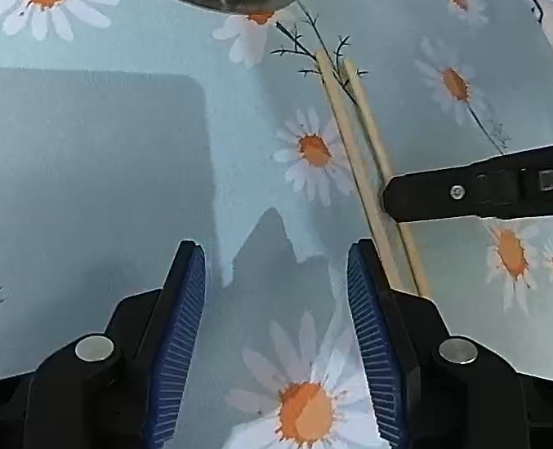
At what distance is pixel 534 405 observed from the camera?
75 mm

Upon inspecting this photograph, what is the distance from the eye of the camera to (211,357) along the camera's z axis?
0.158 metres

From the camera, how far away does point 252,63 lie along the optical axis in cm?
20.5

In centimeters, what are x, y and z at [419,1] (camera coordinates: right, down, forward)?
(9.4, -14.3, 29.6)

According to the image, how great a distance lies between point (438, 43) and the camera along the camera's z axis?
0.950ft

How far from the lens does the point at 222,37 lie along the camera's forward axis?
200 millimetres

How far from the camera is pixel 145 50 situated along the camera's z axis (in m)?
0.179

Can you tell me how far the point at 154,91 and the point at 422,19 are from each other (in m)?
0.195

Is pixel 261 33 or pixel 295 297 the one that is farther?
pixel 261 33

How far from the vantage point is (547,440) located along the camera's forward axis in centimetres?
7.1

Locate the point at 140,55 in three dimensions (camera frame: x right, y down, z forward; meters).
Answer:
(-0.052, -0.062, 0.177)

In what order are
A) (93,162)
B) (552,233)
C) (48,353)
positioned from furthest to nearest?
1. (552,233)
2. (93,162)
3. (48,353)

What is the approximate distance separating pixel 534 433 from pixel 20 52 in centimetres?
18.0

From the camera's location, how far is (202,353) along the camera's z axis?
6.19 inches

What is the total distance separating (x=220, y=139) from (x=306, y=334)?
7.8 centimetres

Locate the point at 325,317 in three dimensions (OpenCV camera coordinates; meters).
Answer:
(0.018, 0.035, 0.185)

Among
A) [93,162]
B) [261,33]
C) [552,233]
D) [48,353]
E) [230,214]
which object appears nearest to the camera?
[48,353]

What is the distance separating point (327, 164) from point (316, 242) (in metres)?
0.036

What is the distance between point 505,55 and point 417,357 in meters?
0.327

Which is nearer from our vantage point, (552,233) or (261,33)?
(261,33)

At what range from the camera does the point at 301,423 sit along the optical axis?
0.547 ft

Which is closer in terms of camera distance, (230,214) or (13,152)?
(13,152)
